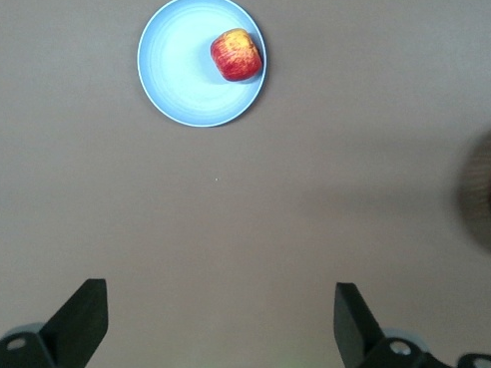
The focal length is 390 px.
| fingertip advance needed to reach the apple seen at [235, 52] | 15.2 inches |
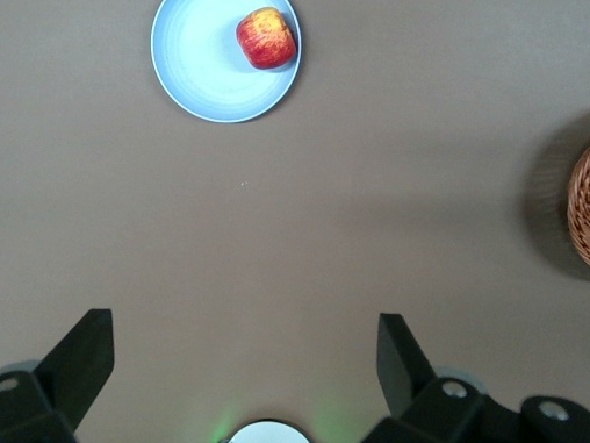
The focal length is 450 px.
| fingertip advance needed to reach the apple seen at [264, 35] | 15.2 inches |
